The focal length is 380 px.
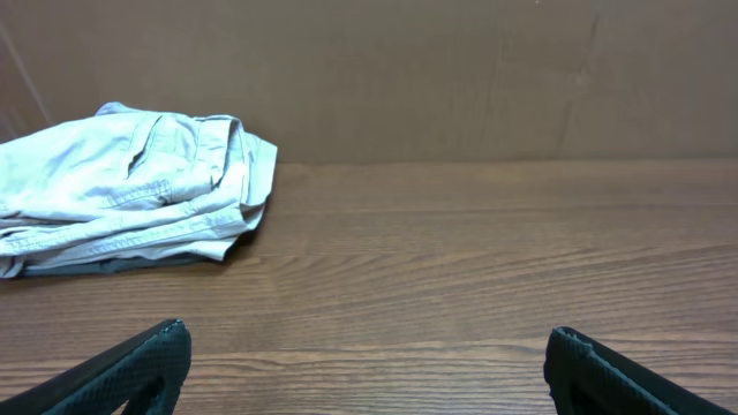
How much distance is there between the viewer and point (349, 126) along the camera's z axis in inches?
23.34

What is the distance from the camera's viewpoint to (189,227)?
1.187ft

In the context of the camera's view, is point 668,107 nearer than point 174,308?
No

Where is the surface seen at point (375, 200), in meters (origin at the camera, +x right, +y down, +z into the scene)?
(0.006, -0.012, 0.514)

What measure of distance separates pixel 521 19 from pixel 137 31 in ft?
1.744

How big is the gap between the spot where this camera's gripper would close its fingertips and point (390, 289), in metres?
0.269

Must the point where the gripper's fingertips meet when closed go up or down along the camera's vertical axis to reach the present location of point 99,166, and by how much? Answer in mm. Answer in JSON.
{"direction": "up", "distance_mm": 81}

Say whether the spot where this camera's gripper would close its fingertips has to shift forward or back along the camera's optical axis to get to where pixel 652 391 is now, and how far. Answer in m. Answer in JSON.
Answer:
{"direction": "back", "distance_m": 0.033}

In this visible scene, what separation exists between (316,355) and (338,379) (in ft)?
0.092

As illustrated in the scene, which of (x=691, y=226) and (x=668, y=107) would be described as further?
(x=668, y=107)

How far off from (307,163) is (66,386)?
1.878 ft

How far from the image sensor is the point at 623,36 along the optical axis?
0.551m

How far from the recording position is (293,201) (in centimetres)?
50.8

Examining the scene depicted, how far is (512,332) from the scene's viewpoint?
0.315 meters

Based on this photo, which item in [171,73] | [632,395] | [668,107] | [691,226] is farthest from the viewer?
[668,107]

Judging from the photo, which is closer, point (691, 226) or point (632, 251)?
point (632, 251)

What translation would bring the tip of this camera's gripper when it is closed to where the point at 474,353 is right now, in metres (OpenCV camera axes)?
(0.084, 0.082, 0.202)

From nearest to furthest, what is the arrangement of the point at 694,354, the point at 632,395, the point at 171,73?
the point at 632,395, the point at 694,354, the point at 171,73

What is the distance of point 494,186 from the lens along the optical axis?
55.4 centimetres

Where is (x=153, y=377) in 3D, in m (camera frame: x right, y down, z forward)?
(-0.047, 0.037, 0.081)

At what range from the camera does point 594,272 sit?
1.262ft

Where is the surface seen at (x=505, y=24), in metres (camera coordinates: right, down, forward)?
(0.192, -0.262, 0.529)

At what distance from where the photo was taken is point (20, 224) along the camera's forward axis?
361 millimetres

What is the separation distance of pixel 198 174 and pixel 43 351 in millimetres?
203

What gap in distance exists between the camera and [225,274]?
0.376 meters

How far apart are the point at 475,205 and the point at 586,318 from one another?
0.209 meters

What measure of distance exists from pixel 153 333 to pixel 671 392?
9.9 cm
